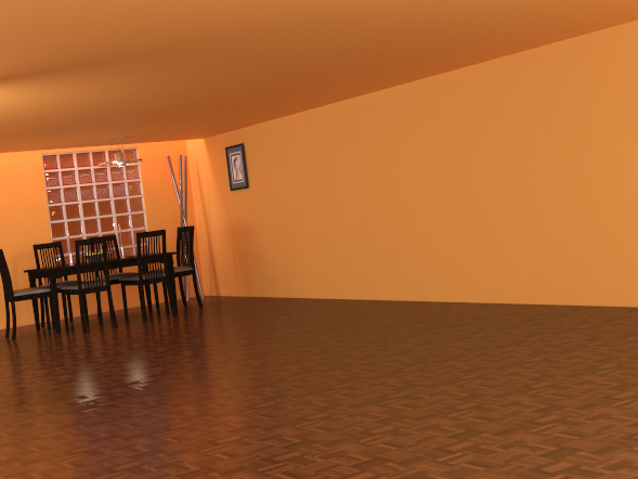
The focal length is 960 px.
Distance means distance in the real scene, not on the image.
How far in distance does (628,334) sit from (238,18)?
258 centimetres

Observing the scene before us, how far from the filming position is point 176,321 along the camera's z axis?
27.2 ft

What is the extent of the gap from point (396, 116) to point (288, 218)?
190cm

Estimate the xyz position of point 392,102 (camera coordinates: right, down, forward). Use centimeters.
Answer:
(59, -109, 766)

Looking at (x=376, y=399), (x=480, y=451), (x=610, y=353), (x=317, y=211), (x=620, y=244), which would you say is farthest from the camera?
(x=317, y=211)

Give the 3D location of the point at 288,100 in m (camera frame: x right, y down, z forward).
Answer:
(-0.24, -1.11, 7.65)

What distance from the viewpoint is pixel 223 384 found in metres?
4.93

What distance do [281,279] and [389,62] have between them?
3603 millimetres

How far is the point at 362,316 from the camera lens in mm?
7091

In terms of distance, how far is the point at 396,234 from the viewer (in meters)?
7.82

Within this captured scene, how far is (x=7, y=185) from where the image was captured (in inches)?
375

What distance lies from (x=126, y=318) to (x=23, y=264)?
1479 millimetres

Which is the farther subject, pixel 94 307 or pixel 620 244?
pixel 94 307

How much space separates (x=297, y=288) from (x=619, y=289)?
369 centimetres

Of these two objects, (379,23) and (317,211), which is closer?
(379,23)

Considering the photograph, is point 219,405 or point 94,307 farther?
point 94,307

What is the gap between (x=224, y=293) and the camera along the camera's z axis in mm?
10340

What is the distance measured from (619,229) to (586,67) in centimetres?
103

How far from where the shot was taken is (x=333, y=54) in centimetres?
559

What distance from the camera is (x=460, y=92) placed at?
702 cm

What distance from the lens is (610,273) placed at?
20.1 feet

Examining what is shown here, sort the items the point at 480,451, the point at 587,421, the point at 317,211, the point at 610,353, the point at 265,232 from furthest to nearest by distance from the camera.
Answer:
the point at 265,232
the point at 317,211
the point at 610,353
the point at 587,421
the point at 480,451

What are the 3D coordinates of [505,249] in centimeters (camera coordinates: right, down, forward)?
(131, 7, 685)
